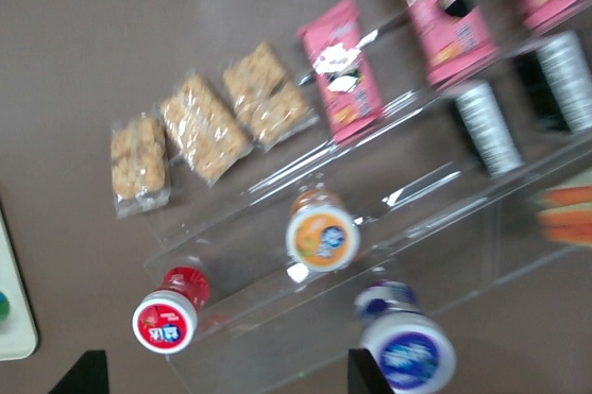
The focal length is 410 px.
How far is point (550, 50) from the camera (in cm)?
30.1
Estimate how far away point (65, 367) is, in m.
0.587
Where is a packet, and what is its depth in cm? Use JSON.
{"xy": [353, 103], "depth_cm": 40.0}
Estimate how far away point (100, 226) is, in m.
0.531
